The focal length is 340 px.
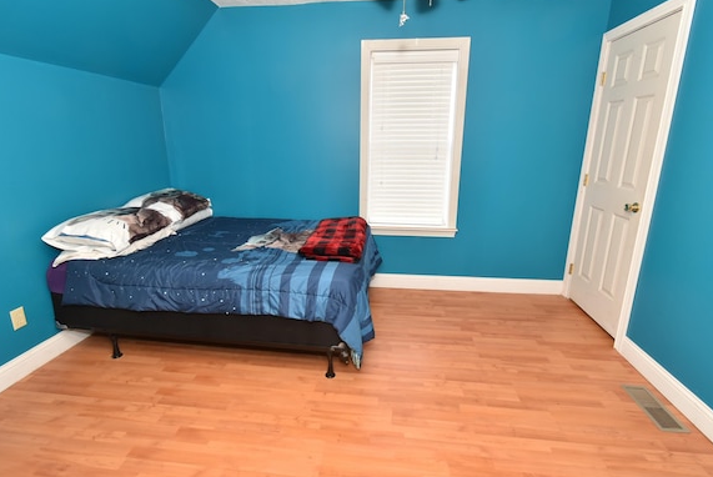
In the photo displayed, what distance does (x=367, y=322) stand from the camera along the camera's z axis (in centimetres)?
215

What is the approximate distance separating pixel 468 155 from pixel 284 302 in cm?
207

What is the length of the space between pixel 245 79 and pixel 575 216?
3240 millimetres

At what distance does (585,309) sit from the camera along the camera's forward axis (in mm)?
2885

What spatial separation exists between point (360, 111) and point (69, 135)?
2203 millimetres

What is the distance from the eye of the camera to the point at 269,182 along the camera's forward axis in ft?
10.8

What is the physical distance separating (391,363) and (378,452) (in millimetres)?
663

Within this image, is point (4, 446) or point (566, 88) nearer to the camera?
point (4, 446)

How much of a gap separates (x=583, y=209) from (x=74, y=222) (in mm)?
3895

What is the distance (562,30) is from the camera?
267 centimetres

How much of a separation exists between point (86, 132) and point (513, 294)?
3.82 m

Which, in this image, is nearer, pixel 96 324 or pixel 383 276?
pixel 96 324

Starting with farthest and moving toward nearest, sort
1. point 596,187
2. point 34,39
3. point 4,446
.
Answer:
point 596,187, point 34,39, point 4,446

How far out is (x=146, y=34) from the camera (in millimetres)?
2539

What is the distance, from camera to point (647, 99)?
219cm

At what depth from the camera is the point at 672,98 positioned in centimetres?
200

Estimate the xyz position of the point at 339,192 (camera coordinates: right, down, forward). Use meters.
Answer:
(-0.17, -0.44, 3.24)

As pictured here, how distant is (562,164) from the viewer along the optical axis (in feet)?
9.63

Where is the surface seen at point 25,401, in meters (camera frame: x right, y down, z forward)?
(-1.88, 0.92, 1.94)

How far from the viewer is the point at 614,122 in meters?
2.53

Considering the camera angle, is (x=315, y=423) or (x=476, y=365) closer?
(x=315, y=423)

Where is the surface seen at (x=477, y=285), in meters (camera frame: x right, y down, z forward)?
(1.17, 0.45, 3.27)

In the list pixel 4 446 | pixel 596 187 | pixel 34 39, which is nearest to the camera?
pixel 4 446
